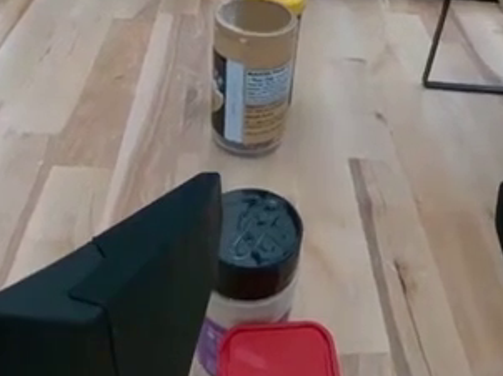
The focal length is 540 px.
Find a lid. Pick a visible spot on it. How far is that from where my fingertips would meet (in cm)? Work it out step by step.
Where the fingertips would meet: at (363, 202), depth ~ 10.9 cm
Lid: at (278, 368), depth ~ 21.0 cm
Forward = object depth - fingertip depth = 21.0 - 10.9 = 10.1 cm
Right of the fingertips ~ -2.3 cm
Down from the fingertips ~ 8.2 cm
Distance = sqrt(forward**2 + right**2 + down**2) = sqrt(10.1**2 + (-2.3)**2 + 8.2**2) = 13.2 cm
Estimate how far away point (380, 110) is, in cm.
50.0
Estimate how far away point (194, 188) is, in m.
0.098
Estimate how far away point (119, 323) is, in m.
0.061
